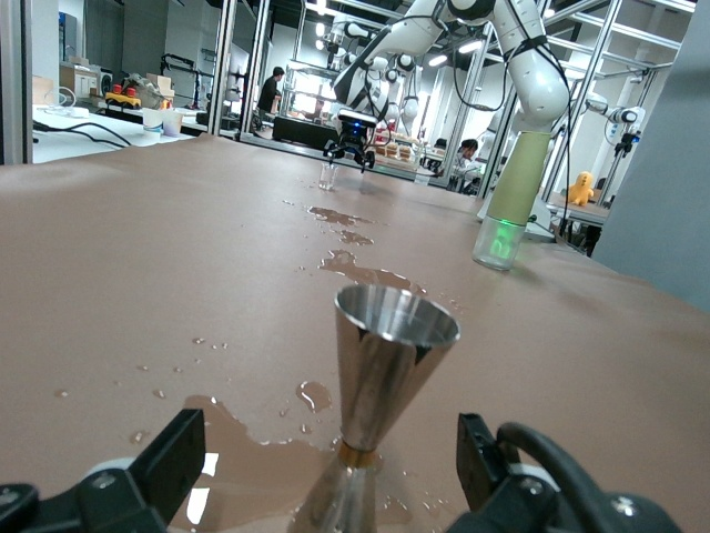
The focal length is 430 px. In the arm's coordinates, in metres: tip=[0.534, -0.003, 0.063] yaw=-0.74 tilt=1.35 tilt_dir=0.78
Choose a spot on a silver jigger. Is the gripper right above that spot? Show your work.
Silver jigger: pixel (378, 339)
Spot straight below the gripper: (331, 434)
Gap right in the picture ≈ 0.007 m
Gap up in the picture ≈ -0.014 m (measured in the arm's xy plane; from this camera angle, the point appears above the landing spot)
Picture right, in the arm's axes = (cos(yaw), sin(yaw)) = (cos(-0.74), sin(-0.74)) = (0.738, -0.674)
Picture up, in the arm's axes = (-sin(yaw), cos(yaw)) = (0.674, 0.738)
Move = gap right × picture right + gap up × picture up = 0.007 × (0.738, -0.674) + (-0.014) × (0.674, 0.738) = (-0.004, -0.015) m
New position = tip + move = (0.534, -0.003) + (-0.004, -0.015) = (0.530, -0.018) m
Length of the move = √((-0.004)² + (-0.015)²) = 0.016 m
Lined up (within 0.02 m)? 0.016 < 0.02, so yes
